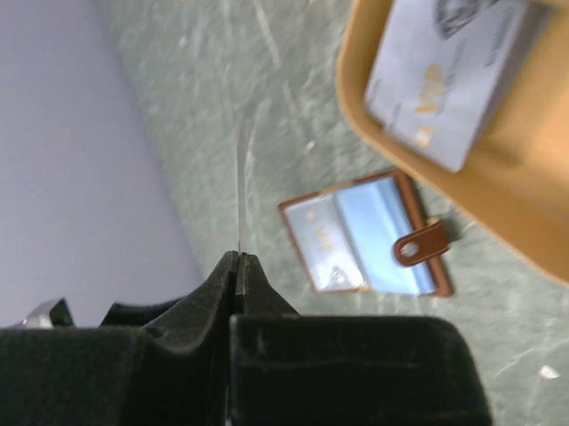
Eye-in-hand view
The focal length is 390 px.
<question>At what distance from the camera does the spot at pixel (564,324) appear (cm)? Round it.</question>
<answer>24 centimeters</answer>
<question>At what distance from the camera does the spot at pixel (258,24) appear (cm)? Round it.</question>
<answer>36 centimeters</answer>
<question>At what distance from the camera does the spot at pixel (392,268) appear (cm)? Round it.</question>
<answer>32 centimeters</answer>
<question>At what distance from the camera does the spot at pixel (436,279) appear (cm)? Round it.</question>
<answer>29 centimeters</answer>
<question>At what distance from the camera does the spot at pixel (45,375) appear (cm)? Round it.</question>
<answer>3 centimeters</answer>
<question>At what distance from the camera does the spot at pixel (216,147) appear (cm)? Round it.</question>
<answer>53 centimeters</answer>
